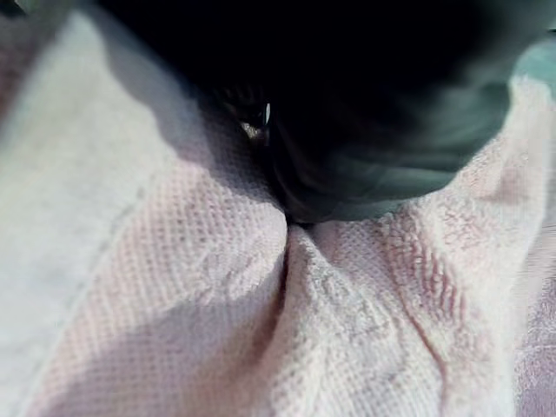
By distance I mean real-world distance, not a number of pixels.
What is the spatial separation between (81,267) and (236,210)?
4.6 centimetres

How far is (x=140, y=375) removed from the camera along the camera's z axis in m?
0.07

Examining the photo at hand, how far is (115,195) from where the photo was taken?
0.07 m

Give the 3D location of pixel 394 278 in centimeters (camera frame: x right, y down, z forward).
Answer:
(2.8, 1.6, 6.8)

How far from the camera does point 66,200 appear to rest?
67mm

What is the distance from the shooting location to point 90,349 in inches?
2.77

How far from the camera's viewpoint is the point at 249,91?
0.07 meters

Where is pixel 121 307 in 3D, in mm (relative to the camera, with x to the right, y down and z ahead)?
(-46, 25, 73)

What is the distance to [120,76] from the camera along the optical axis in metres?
0.07

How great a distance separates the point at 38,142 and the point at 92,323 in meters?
0.05

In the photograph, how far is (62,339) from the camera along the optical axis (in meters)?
0.07

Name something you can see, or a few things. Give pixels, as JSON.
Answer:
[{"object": "pink towel", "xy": [260, 321]}]

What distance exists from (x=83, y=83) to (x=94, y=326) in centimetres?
6.4

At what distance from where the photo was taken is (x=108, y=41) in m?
0.07

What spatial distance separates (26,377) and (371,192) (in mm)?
102
